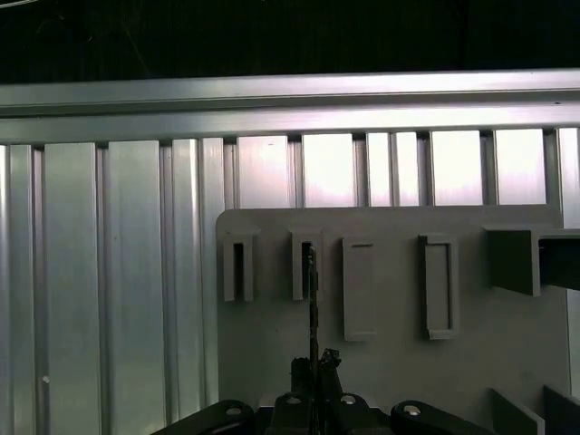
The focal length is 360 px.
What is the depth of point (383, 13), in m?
1.02
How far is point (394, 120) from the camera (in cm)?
21.9
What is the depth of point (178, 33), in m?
1.01
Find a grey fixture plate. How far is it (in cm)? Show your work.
Location: (506, 344)
Endpoints: (218, 320), (565, 315)
Span in the image = sqrt((565 - 218)**2 + (320 - 315)**2) = 347 px
Physical span ~ 20.7 cm
Depth = focal length * physical span / span in the image = 360 * 20.7 / 347 = 21.5 cm
